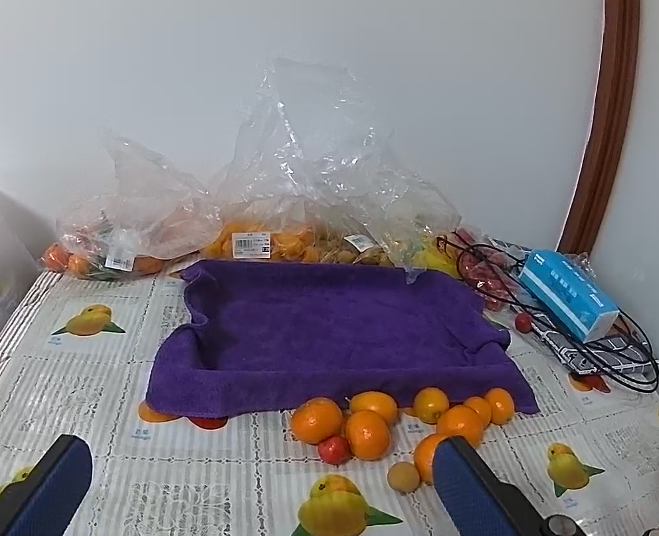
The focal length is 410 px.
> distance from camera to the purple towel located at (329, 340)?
445 mm
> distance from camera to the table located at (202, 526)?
232 mm
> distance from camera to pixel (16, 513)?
53 mm
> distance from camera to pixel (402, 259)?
569 mm
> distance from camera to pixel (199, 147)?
597 mm
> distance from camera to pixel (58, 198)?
577 mm
